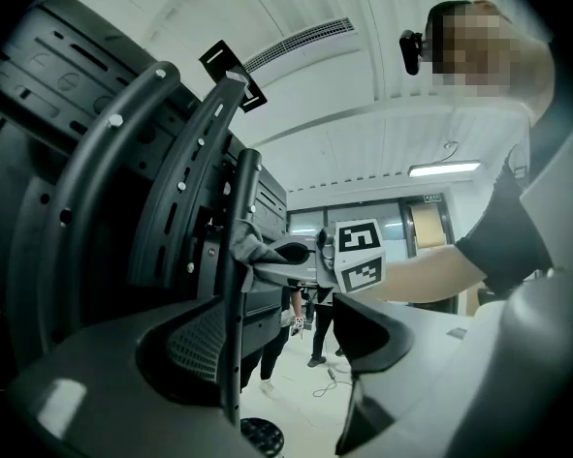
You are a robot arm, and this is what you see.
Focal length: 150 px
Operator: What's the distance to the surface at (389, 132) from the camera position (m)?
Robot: approx. 1.52 m
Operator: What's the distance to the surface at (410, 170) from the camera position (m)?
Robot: approx. 1.56 m
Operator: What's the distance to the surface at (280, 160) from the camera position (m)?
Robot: approx. 2.33 m
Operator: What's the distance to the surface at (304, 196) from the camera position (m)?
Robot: approx. 3.27 m
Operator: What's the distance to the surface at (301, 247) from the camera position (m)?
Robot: approx. 0.24 m
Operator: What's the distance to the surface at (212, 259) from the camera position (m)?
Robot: approx. 0.29 m
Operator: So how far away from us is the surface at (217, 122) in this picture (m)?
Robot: approx. 0.23 m
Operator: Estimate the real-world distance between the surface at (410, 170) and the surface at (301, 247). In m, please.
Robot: approx. 2.25 m
